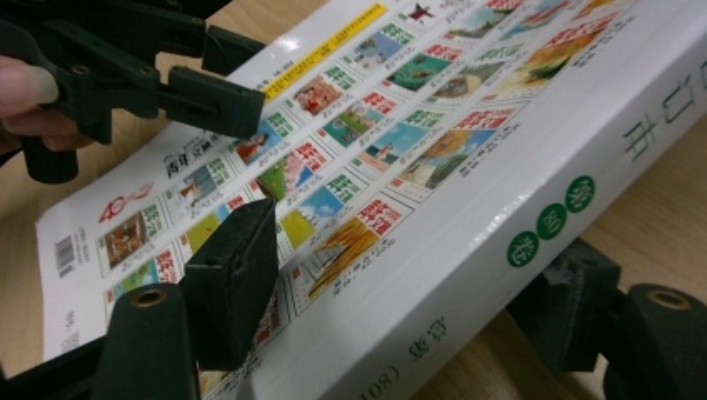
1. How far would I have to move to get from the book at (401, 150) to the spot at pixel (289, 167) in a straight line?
About 4.7cm
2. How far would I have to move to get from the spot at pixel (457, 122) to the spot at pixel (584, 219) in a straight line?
About 5.9cm
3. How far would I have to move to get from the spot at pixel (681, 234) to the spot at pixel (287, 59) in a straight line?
About 17.4cm
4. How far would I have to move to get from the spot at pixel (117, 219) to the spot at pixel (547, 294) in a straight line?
About 17.9cm
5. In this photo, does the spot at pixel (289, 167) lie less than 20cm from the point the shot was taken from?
Yep
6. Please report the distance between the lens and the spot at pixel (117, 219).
About 17.0cm
